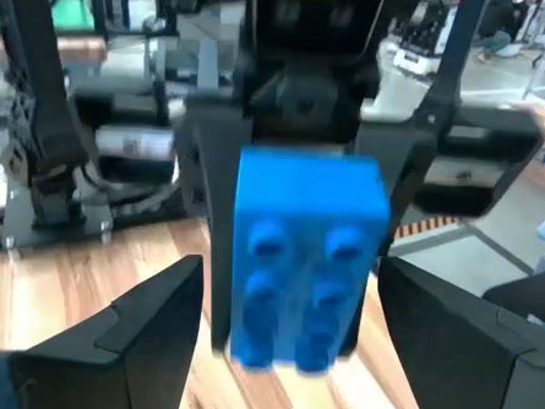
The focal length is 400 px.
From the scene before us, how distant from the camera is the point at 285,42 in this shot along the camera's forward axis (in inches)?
6.29

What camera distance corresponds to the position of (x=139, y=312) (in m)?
0.070

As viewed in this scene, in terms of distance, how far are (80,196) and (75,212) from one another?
0.021 metres

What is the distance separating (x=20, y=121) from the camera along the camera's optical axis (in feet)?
1.387

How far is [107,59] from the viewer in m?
1.398

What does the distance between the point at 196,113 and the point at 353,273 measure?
3.65 inches

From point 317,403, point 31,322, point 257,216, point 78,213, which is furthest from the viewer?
point 78,213

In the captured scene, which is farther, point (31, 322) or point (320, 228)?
point (31, 322)

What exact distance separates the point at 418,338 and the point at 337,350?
0.026 meters

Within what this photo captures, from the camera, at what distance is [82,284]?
444mm

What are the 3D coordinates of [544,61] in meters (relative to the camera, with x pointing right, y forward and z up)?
(2.375, 3.499, 1.247)

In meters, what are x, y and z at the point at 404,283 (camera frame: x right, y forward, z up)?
(0.031, 0.093, -0.018)

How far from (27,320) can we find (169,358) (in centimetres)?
40.6

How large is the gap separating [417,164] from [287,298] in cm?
9.6

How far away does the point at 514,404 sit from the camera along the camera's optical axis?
61 millimetres

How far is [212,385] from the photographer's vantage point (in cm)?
36.4

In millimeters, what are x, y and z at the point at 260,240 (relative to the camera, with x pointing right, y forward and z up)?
(-3, 85, -8)

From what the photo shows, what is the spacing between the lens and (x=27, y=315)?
1.317 ft

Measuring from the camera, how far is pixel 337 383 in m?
0.380

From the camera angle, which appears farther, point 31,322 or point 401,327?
point 31,322

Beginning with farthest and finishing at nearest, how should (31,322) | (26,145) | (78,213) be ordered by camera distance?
1. (78,213)
2. (26,145)
3. (31,322)

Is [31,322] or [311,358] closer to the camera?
[311,358]

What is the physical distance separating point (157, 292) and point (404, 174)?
0.117 m
